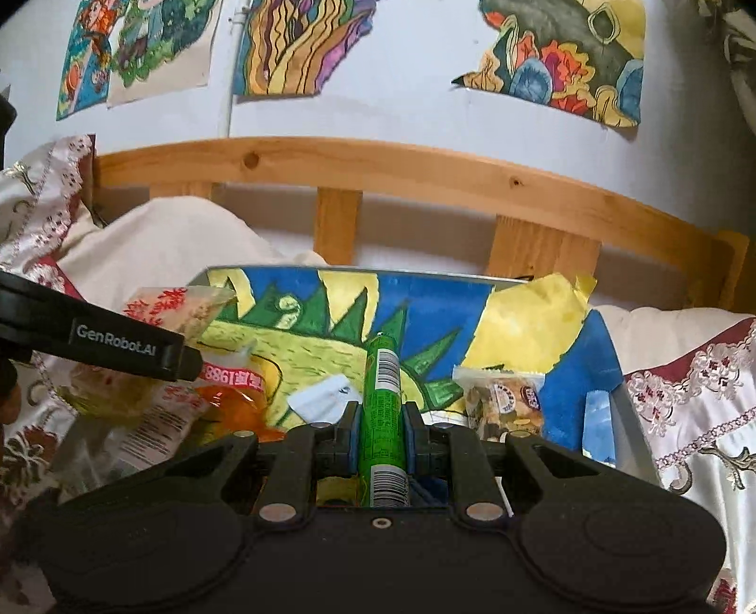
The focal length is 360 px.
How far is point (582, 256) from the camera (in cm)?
31.8
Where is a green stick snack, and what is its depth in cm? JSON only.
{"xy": [384, 487], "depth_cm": 9.8}
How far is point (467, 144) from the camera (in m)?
0.36
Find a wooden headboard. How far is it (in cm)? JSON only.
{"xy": [555, 222], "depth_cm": 31.1}
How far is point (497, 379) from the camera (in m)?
0.20
